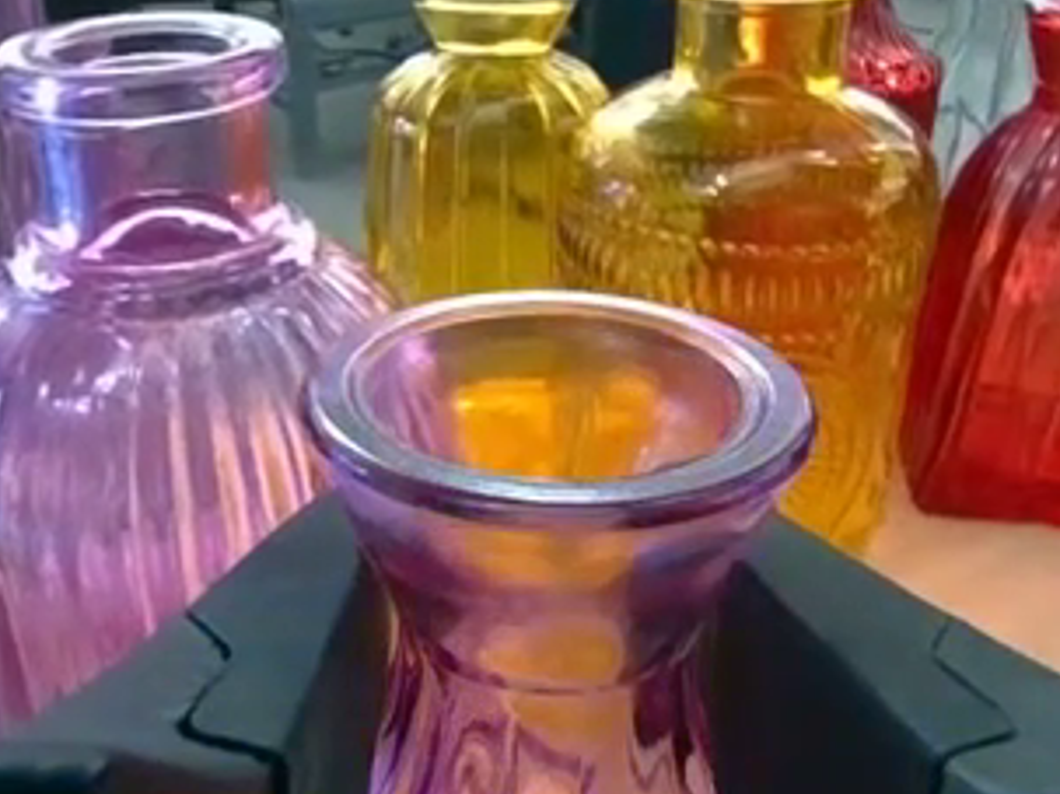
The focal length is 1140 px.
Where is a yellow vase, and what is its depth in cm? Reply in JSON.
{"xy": [753, 201], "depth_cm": 17.9}
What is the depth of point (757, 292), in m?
0.179
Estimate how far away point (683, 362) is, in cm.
9.4
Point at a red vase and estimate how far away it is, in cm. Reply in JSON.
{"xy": [1054, 341], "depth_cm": 23.9}
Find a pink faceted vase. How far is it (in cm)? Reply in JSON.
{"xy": [564, 431], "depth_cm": 10.2}
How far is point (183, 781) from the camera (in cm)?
4.4
